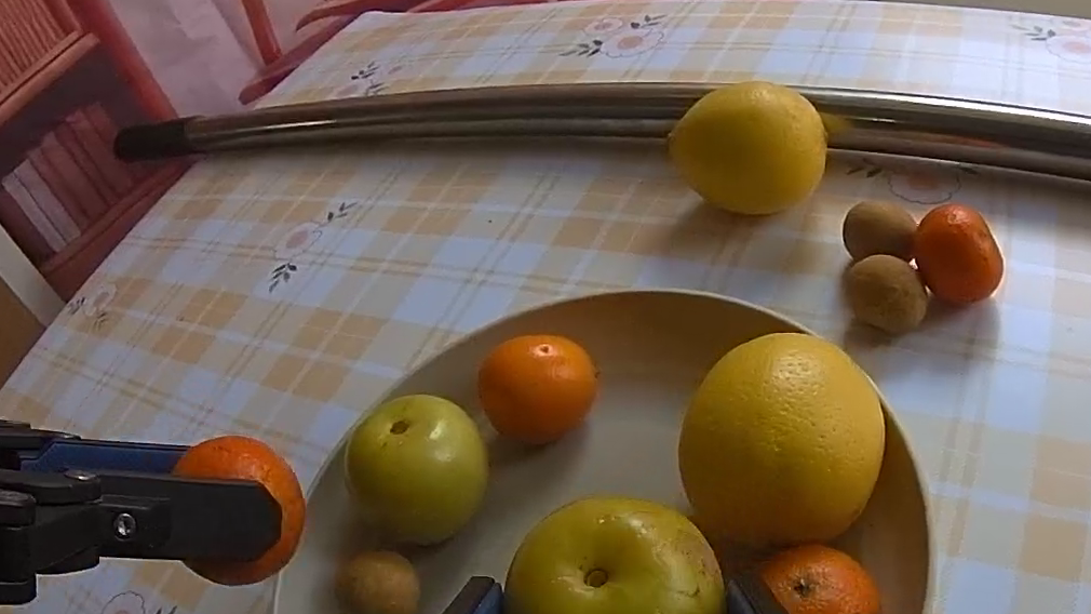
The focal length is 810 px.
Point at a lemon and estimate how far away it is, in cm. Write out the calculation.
Pixel: (748, 146)
Opposite edges: (702, 97), (804, 199)
Apparent size = sqrt((804 - 702)^2 + (199 - 97)^2) = 144 px
True size ≈ 5.7 cm
Distance from the camera = focal length * true size / apparent size = 810 * 5.7 / 144 = 32.1 cm
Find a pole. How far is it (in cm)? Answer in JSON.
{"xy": [459, 119], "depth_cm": 41.9}
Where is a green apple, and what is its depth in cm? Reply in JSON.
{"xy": [616, 603], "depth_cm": 13.1}
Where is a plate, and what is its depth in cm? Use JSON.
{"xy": [907, 517], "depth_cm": 20.5}
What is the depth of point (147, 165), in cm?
67.6
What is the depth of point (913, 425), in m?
0.249
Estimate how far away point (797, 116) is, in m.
0.294
